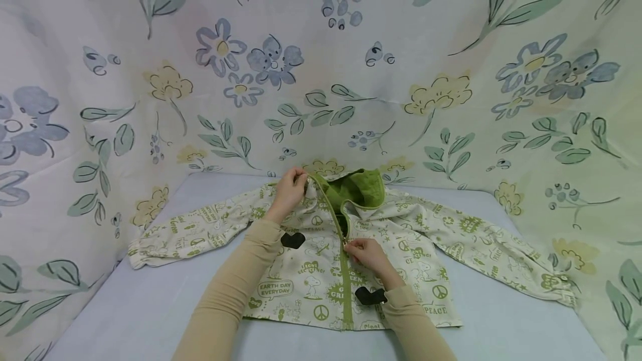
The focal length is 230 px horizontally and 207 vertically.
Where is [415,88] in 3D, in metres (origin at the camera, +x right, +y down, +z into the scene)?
(0.202, -0.223, 0.508)

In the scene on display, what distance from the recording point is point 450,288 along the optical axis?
1.659 feet

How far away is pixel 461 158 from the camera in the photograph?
0.658 meters

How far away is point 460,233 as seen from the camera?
597 mm

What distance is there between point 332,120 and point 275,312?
49.8cm

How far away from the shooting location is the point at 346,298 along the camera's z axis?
49.3 centimetres

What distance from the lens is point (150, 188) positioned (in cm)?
60.6

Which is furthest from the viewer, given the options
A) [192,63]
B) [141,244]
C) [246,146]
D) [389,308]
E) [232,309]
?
[246,146]

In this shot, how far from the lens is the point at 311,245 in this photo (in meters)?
0.575

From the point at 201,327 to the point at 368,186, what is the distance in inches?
17.80

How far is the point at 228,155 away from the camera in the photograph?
71.9cm

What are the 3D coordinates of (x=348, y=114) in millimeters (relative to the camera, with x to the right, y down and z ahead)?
(68, -185, 593)

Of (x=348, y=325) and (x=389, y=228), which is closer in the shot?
(x=348, y=325)

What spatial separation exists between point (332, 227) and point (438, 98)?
40.3 cm

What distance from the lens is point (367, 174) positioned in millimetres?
592

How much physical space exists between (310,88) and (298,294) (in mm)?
502

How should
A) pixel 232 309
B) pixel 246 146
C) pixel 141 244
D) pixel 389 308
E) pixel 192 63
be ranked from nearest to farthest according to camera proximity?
pixel 232 309
pixel 389 308
pixel 192 63
pixel 141 244
pixel 246 146

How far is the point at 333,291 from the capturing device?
19.68 inches

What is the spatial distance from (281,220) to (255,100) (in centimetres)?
32.8

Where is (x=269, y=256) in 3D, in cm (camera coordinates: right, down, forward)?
(-9.1, 14.8, 41.0)

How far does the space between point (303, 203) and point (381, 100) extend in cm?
32.6

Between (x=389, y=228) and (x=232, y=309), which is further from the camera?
(x=389, y=228)

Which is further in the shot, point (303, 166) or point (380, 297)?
point (303, 166)
